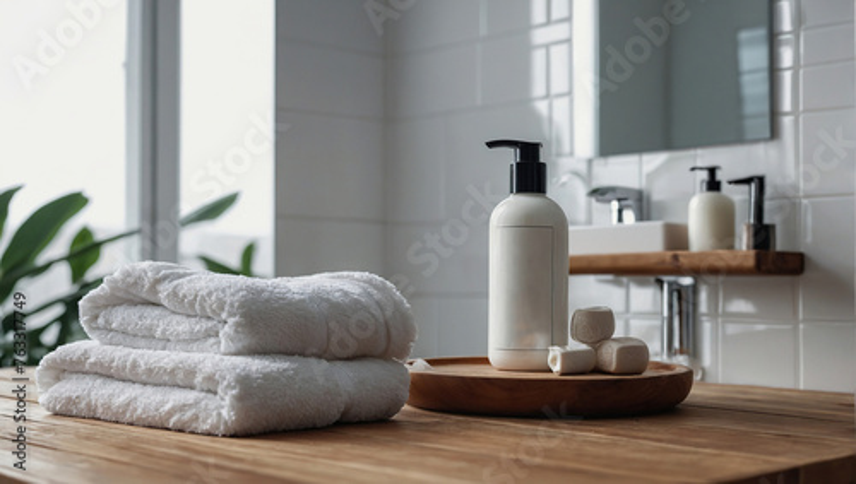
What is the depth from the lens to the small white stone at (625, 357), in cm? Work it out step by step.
Edge pixels: (596, 355), (649, 355)
Physical size parallel to the image plane ≈ 5.4 cm
Apparent size = 649 − 596 = 53 px
Focal length ≈ 990 px
Depth = focal length × physical size ÷ apparent size = 990 × 5.4 ÷ 53 = 100.9 cm
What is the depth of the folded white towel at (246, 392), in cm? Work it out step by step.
Edge pixels: (34, 380), (403, 403)
Physical size parallel to the image plane ≈ 32.5 cm
Apparent size = √((403 − 34)² + (403 − 380)²) = 370 px
Depth = focal length × physical size ÷ apparent size = 990 × 32.5 ÷ 370 = 87.0 cm
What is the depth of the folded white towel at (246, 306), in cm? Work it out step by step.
Edge pixels: (80, 302), (413, 318)
Physical size parallel to the image plane ≈ 30.3 cm
Apparent size = √((413 − 80)² + (318 − 302)²) = 333 px
Depth = focal length × physical size ÷ apparent size = 990 × 30.3 ÷ 333 = 90.1 cm
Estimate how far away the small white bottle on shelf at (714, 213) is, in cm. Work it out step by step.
Edge pixels: (709, 165), (712, 250)
Physical size parallel to the image plane ≈ 13.4 cm
Apparent size = √((712 − 709)² + (250 − 165)²) = 85 px
Depth = focal length × physical size ÷ apparent size = 990 × 13.4 ÷ 85 = 156.1 cm
